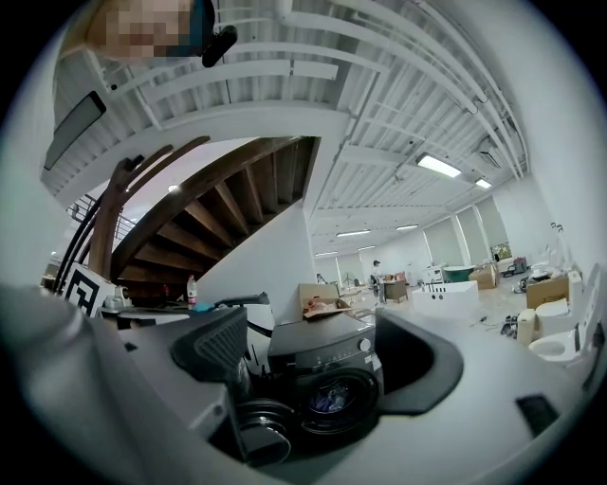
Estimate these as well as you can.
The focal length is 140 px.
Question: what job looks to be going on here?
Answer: probably doing laundry at a washing machine

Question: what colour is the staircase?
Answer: the staircase is dark brown.

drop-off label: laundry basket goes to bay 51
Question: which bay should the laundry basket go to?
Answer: the laundry basket should go to bay 51.

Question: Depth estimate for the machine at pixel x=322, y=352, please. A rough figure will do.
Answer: Roughly 0.6 metres

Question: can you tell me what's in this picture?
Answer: it's a fisheye view from a gripper in a big white room, with a front-loading washing machine in front, a wooden staircase on the left, and boxes and other items spread around the background.

